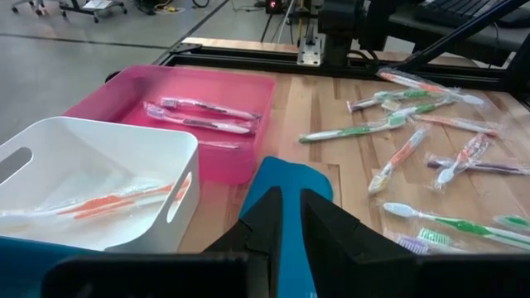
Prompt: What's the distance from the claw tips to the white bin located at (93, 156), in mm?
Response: 326 mm.

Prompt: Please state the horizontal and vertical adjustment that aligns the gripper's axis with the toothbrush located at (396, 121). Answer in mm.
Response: Right: 204 mm, down: 49 mm.

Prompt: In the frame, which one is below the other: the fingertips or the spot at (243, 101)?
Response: The fingertips.

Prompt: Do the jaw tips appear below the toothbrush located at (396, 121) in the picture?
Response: Yes.

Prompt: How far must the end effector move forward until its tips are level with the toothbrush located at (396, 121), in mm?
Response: 341 mm.

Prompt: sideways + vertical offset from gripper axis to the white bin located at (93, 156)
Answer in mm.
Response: Left: 233 mm, down: 66 mm.

